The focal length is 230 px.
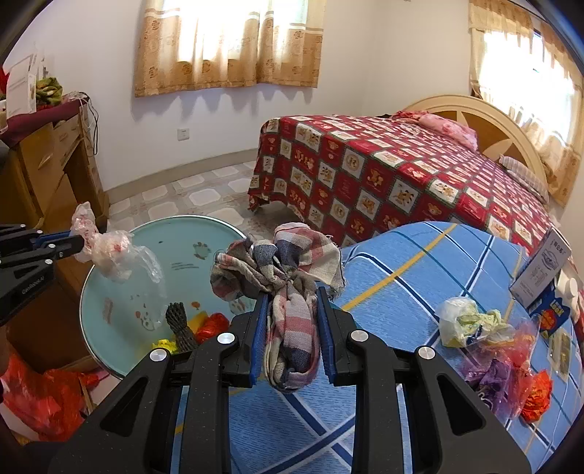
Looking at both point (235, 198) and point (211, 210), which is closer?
point (211, 210)

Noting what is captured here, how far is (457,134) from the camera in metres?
1.375

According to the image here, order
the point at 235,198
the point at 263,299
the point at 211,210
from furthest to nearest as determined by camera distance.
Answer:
the point at 235,198 → the point at 211,210 → the point at 263,299

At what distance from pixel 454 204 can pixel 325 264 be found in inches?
21.20

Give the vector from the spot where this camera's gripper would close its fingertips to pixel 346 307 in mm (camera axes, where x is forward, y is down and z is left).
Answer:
(56, 23, -49)

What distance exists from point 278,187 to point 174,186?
2.988 feet

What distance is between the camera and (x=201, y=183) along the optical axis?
1543 mm

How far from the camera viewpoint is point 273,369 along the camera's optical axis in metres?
0.085

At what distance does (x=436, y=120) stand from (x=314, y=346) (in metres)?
2.201

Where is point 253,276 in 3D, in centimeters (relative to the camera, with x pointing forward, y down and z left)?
(11.6, 2.0, 1.8)

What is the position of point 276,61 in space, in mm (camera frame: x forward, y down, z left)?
(1340, -1377, 95)

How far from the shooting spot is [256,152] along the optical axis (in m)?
1.899

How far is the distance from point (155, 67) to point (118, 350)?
4.939ft

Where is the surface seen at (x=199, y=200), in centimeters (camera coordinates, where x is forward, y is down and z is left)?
(137.9, -25.4, 58.3)

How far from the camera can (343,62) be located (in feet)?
5.867

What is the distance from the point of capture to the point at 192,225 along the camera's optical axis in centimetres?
28.8

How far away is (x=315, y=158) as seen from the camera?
2.632 ft

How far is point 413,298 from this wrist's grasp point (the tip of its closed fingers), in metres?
0.145

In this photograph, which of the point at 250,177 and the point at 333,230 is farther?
the point at 250,177

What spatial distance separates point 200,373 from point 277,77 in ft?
6.353

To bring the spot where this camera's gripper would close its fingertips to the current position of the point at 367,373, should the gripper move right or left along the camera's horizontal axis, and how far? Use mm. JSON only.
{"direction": "right", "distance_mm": 22}

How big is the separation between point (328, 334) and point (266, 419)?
10.0cm

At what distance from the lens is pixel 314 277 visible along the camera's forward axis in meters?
0.121

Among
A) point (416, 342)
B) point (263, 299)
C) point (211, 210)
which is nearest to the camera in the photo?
point (263, 299)

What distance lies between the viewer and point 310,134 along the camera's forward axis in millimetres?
775

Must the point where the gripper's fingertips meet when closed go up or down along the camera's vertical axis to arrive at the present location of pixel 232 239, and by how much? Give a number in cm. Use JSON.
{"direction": "up", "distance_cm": 3.6}
